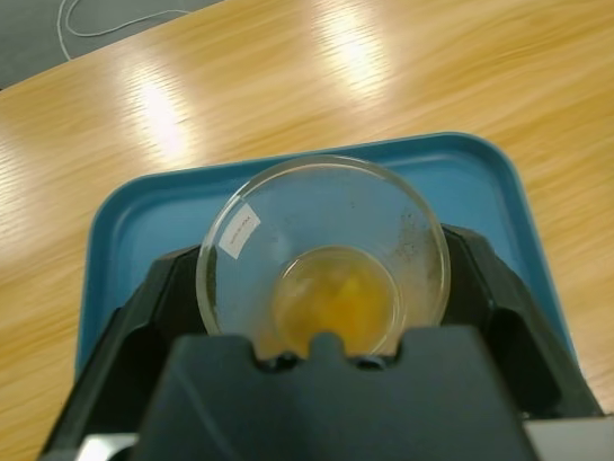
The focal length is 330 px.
In this image, which is closer: the teal rectangular tray at pixel (135, 237) or pixel (428, 35)?
Answer: teal rectangular tray at pixel (135, 237)
In this image, which is closer: pixel (472, 44) or pixel (548, 315)?
Answer: pixel (548, 315)
In this image, which is closer: pixel (261, 71) or pixel (555, 116)?
Answer: pixel (555, 116)
